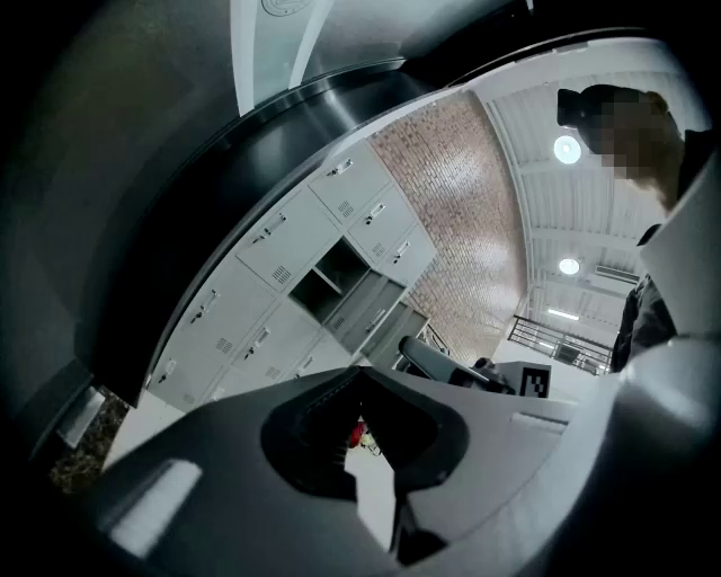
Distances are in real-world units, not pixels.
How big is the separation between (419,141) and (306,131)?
1.557 meters

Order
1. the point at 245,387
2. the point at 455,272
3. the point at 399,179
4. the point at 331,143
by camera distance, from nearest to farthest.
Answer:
the point at 331,143
the point at 245,387
the point at 399,179
the point at 455,272

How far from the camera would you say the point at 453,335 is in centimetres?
243.4

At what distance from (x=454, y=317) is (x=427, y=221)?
4.885 ft

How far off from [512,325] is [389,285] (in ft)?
18.793

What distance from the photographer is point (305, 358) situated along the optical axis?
89.3 cm

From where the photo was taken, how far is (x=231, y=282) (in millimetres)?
646

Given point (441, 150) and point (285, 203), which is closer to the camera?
point (285, 203)

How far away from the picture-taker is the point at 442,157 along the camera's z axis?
62.70 inches

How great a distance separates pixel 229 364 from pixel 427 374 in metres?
0.957

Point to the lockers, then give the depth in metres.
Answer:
(303, 260), 0.781 metres

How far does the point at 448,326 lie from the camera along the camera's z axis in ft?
7.543

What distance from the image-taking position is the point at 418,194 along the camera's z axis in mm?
1546

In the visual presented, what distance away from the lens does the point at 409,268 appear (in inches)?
43.51

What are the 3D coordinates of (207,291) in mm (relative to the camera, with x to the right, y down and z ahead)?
(-671, 21, 602)

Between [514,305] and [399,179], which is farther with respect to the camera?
[514,305]

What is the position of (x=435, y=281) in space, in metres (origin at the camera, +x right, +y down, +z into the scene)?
(0.893, -0.065, 1.927)

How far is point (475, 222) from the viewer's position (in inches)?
83.84
